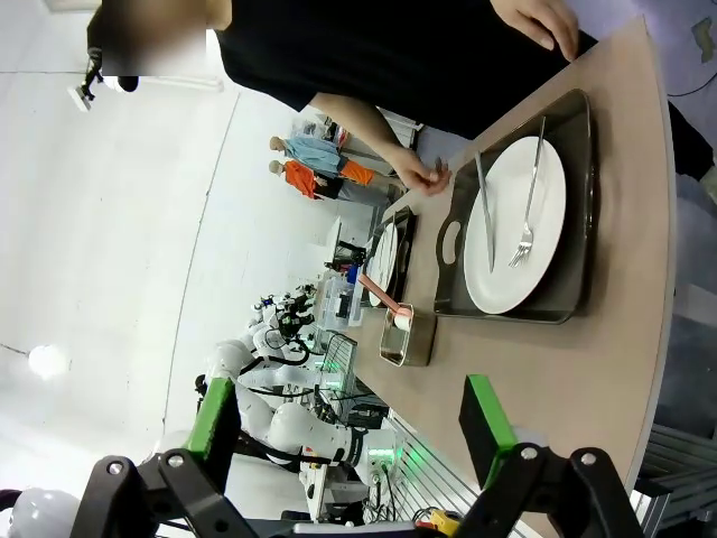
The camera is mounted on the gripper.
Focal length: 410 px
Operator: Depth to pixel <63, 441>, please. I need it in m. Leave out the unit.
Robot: 4.18
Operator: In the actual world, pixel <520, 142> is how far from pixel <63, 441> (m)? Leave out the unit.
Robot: 6.16
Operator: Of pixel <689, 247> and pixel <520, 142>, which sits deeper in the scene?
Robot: pixel <689, 247>
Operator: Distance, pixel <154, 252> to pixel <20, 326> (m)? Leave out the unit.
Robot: 2.41
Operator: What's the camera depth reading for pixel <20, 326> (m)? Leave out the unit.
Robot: 4.33
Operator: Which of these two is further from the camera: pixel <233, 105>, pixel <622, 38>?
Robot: pixel <233, 105>
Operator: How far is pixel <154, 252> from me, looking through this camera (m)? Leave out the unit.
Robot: 5.07
